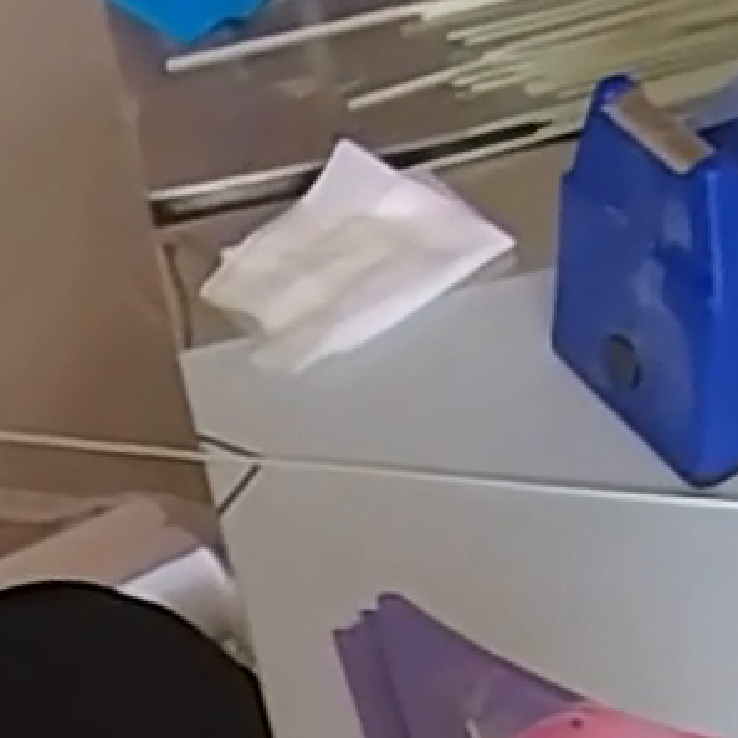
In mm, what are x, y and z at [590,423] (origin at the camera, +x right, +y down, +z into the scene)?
(61, 15, 446)

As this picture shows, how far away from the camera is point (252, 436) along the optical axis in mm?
457

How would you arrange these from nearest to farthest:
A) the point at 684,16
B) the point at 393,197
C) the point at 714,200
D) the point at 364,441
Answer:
1. the point at 714,200
2. the point at 364,441
3. the point at 393,197
4. the point at 684,16

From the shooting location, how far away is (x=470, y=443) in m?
0.447

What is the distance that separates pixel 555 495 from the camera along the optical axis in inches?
17.08

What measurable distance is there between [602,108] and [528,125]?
0.143 m

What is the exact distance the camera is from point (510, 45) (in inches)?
22.22

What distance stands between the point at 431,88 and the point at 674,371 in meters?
0.183

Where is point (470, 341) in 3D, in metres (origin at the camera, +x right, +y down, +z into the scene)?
(0.030, -0.008, 0.476)

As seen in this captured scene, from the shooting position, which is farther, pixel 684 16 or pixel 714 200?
pixel 684 16

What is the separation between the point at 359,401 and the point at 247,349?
0.040m

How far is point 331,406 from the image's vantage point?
46.2cm

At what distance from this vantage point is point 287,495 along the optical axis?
17.48 inches

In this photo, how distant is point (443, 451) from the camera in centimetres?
44.7

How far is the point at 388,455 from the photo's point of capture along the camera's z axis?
0.448 meters

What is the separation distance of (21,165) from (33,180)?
2.2cm

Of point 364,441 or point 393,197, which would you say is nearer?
point 364,441

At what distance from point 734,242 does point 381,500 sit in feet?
0.398

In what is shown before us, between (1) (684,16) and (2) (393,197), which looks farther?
(1) (684,16)

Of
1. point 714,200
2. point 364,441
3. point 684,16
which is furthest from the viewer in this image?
point 684,16

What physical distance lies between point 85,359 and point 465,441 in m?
0.772

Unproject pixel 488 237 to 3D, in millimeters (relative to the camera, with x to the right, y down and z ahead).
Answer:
(36, -39, 495)

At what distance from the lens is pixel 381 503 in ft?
1.442
